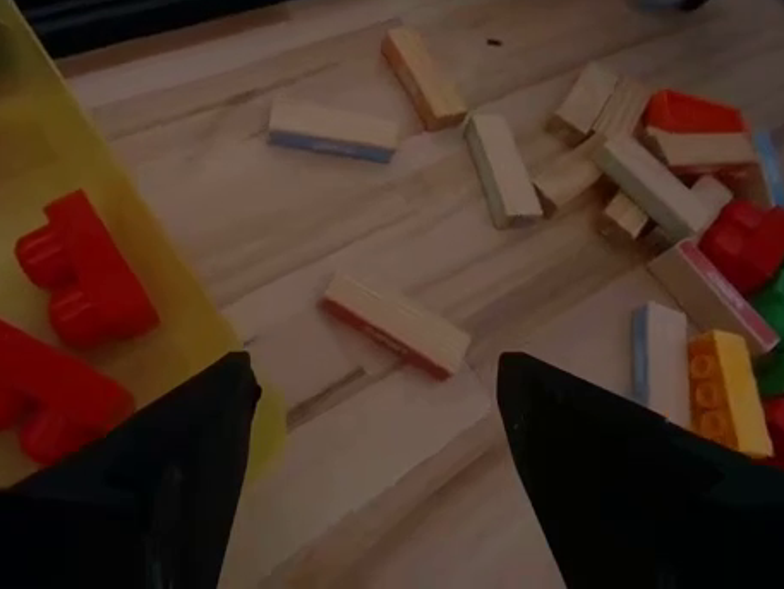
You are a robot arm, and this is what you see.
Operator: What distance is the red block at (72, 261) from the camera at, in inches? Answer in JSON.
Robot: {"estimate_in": 9.3}
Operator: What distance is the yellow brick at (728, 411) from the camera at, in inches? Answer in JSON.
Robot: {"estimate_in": 10.8}
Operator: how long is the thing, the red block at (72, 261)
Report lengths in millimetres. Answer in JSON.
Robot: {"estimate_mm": 65}
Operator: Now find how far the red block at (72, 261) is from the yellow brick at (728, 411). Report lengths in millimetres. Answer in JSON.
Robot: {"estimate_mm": 321}
